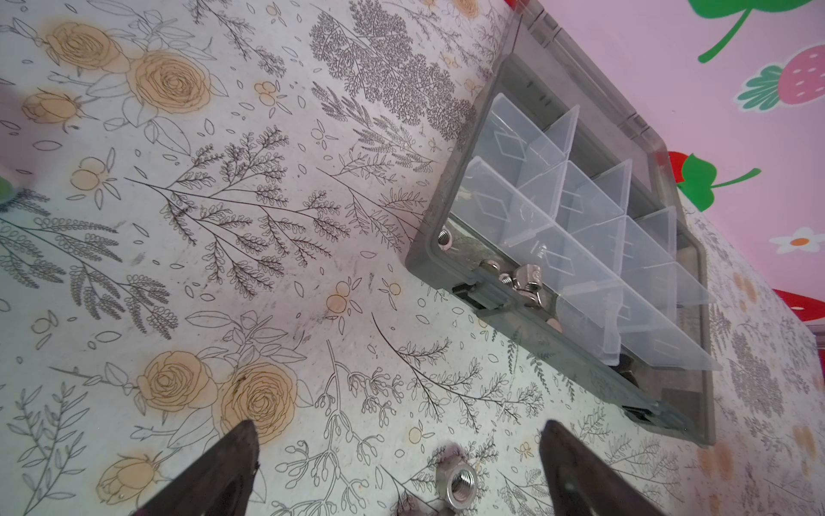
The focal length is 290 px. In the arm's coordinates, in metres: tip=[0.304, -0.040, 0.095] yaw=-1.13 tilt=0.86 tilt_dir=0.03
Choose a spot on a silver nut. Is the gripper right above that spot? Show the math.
Silver nut: at (456, 480)
Spot straight below the gripper: (334, 406)
Error right in the picture ≈ 0.079 m
Error up in the picture ≈ -0.045 m
Picture right, in the arm's axes = (cos(yaw), sin(yaw)) = (cos(-1.13), sin(-1.13)) = (0.427, -0.904)
Picture up, in the arm's axes = (-sin(yaw), cos(yaw)) = (0.904, 0.427)
Move = error right · picture right + error up · picture up = 0.079 · (0.427, -0.904) + (-0.045) · (0.904, 0.427) = (-0.007, -0.091) m
Goal = tip + move = (0.304, -0.040) + (-0.007, -0.091) = (0.297, -0.131) m
Distance to move = √((-0.007)² + (-0.091)²) = 0.091 m
Lined up (within 0.02 m)? 0.091 ≥ 0.02, so no
